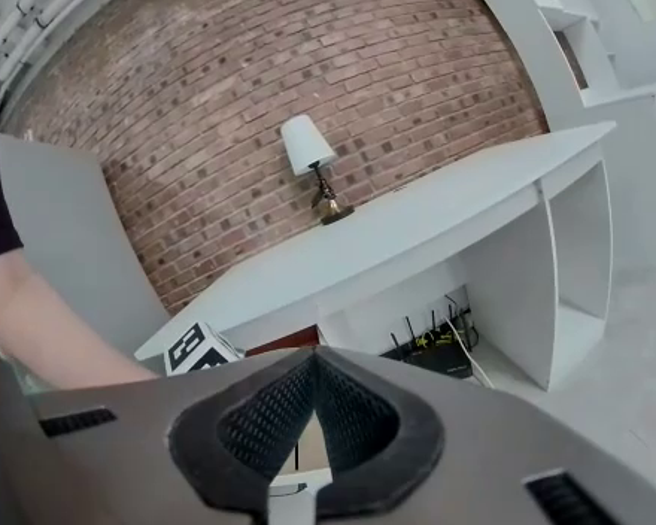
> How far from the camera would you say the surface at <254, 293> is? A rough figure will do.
It's about 43 centimetres away.
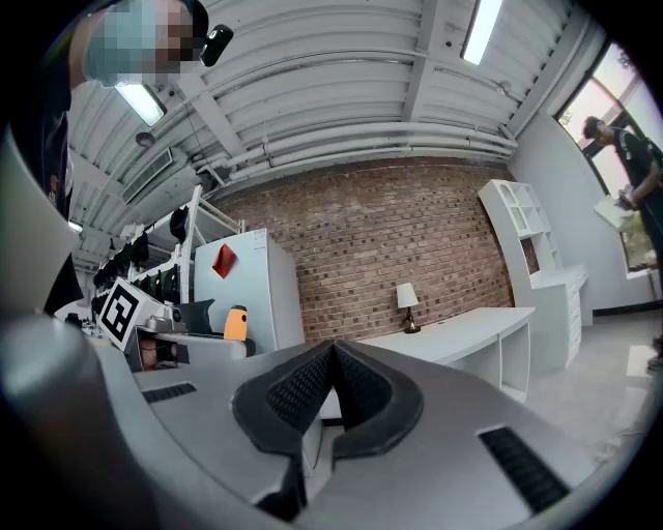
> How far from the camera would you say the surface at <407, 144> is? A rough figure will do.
It's about 148 centimetres away.
